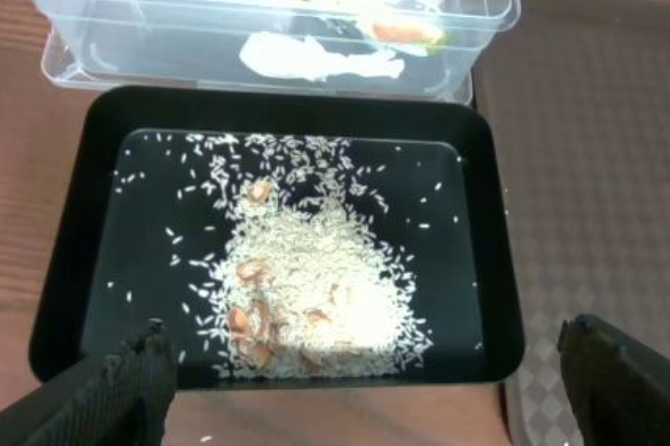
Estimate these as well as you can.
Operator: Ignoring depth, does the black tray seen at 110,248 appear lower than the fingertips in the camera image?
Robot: No.
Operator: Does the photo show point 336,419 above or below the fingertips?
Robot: Point 336,419 appears below the fingertips in the photo.
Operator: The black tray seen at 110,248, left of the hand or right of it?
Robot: The black tray seen at 110,248? left.
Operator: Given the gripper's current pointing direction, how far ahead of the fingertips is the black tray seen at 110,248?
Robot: 7.7 inches or so.
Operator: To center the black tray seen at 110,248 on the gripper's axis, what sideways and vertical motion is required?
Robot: You'd move 6.4 inches to the left and 4.7 inches down.
